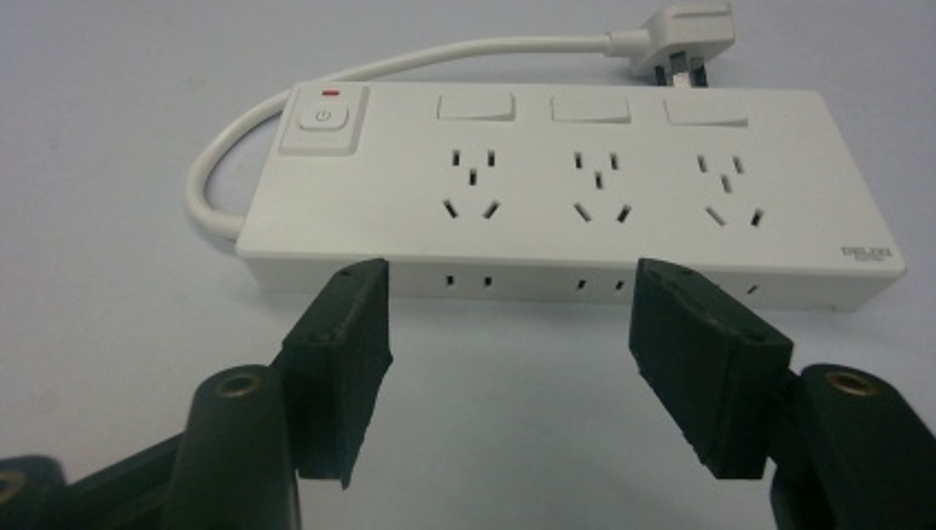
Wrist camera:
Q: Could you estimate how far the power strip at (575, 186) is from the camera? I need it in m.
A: Close to 0.167 meters.
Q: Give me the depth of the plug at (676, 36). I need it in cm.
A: The camera is 19.7 centimeters from the plug at (676, 36).
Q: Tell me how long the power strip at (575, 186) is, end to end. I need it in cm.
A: I'd guess 25.1 centimeters.
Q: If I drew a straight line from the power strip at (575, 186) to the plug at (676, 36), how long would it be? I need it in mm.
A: Around 88 millimeters, point to point.
